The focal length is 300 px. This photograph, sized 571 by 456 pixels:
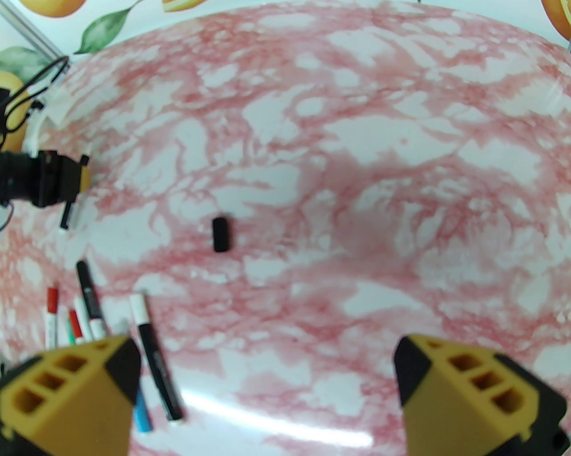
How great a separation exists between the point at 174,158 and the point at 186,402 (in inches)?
10.43

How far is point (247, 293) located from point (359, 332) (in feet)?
0.335

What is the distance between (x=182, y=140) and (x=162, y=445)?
353 mm

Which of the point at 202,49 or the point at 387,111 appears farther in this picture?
the point at 202,49

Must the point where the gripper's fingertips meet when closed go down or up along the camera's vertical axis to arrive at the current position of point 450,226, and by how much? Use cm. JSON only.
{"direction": "up", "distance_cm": 3.8}

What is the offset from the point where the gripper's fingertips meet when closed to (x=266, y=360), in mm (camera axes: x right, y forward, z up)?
(-4, 143, -76)

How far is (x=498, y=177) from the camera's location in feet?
0.713

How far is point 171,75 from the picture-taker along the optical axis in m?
0.383

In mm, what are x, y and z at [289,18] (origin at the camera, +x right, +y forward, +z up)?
(31, 357, 283)

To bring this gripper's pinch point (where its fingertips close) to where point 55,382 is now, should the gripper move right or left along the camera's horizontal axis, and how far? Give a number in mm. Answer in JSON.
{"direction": "left", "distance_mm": 65}

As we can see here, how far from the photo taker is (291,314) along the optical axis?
240mm

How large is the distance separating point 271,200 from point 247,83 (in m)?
0.157

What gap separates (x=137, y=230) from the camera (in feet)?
1.023

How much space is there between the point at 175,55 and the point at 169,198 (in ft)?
0.823

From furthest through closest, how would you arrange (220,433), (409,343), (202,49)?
(202,49) > (220,433) > (409,343)

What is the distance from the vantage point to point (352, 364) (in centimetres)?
21.3

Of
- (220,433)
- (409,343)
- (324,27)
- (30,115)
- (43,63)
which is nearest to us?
(409,343)

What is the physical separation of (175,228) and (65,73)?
0.659m

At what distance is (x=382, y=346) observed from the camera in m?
0.210

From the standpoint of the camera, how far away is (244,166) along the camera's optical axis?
0.972 feet

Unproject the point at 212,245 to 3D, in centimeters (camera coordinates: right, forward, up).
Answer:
(-5.3, 28.0, -2.9)

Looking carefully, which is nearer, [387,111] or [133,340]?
[133,340]

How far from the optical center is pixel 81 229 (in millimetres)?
343

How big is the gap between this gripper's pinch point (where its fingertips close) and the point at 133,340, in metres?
0.050

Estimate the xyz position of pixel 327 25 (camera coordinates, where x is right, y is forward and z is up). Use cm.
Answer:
(7.9, 33.3, 25.5)

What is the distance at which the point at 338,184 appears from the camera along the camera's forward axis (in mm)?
263

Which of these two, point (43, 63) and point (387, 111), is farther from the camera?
point (43, 63)
